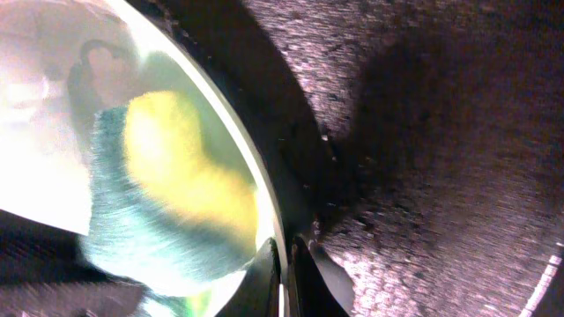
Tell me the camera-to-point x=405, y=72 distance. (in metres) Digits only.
0.071
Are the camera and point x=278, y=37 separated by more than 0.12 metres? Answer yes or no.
No
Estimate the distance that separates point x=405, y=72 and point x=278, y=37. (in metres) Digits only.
0.034
